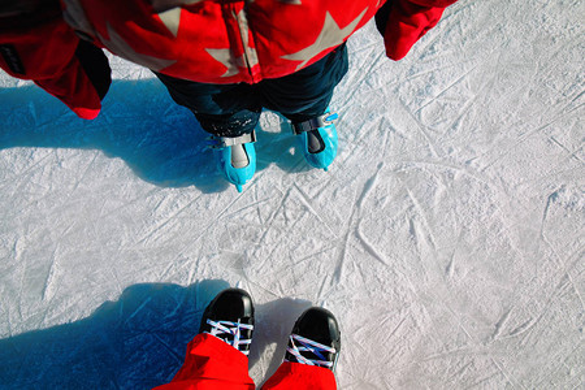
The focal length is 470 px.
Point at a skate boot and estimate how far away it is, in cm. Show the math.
Position in the image: (230, 319)
Edges: (224, 290), (246, 355)
Apparent span = √((246 − 224)² + (355 − 290)²) = 69 px
Actual span ≈ 15.1 cm
Depth = focal length × actual span ÷ apparent span = 470 × 15.1 ÷ 69 = 102.9 cm
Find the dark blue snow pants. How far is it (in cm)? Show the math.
Position in the image: (260, 95)
Edges: (177, 103), (346, 72)
Apparent span = √((346 − 177)² + (103 − 72)²) = 172 px
Actual span ≈ 31.2 cm
Depth = focal length × actual span ÷ apparent span = 470 × 31.2 ÷ 172 = 85.3 cm
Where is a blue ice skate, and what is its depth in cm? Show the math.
Position in the image: (319, 139)
Edges: (317, 117), (319, 168)
Apparent span = √((319 − 317)² + (168 − 117)²) = 51 px
Actual span ≈ 11.8 cm
Depth = focal length × actual span ÷ apparent span = 470 × 11.8 ÷ 51 = 108.7 cm
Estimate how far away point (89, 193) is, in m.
1.171
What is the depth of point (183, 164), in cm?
118.0
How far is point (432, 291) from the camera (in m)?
1.066
